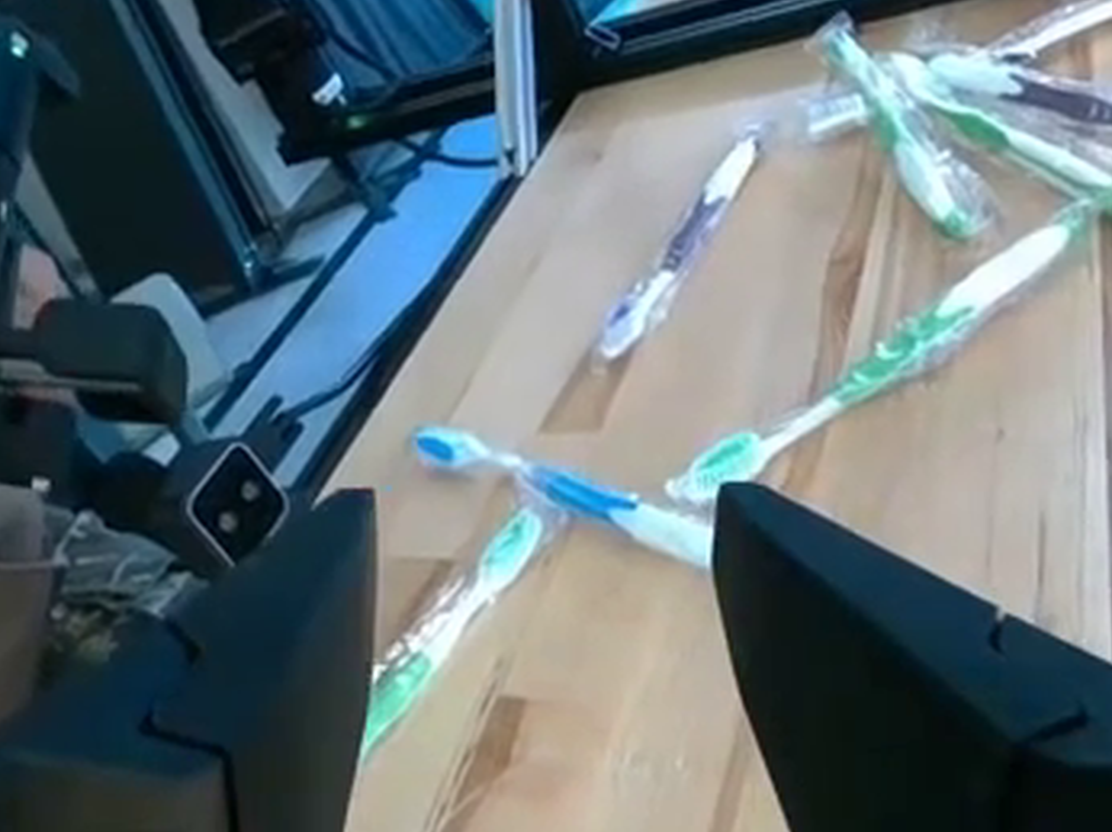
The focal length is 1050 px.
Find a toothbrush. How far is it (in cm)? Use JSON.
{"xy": [917, 345], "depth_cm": 38.3}
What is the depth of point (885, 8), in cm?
61.2
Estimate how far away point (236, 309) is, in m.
2.722
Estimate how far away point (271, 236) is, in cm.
297.6
